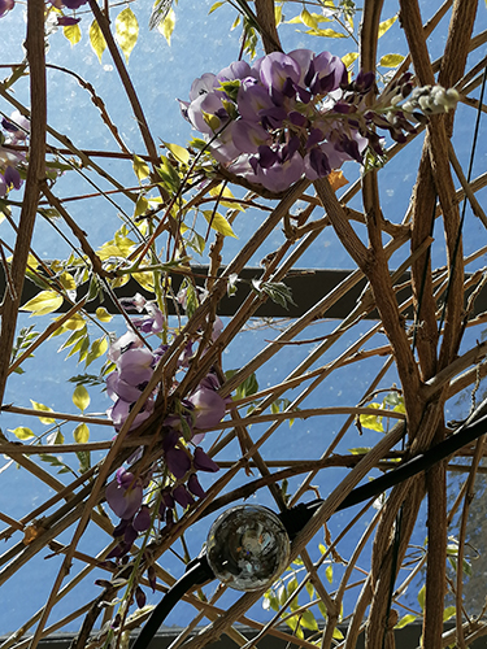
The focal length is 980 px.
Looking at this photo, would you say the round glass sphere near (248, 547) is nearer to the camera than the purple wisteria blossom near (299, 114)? no
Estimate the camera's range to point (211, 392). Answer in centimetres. ~62.5 cm
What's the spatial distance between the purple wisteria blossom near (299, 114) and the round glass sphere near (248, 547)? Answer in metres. ~0.260 m
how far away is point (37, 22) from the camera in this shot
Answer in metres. ~0.464 m
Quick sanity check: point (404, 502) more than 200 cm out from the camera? no
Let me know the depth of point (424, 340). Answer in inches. ~25.6 in
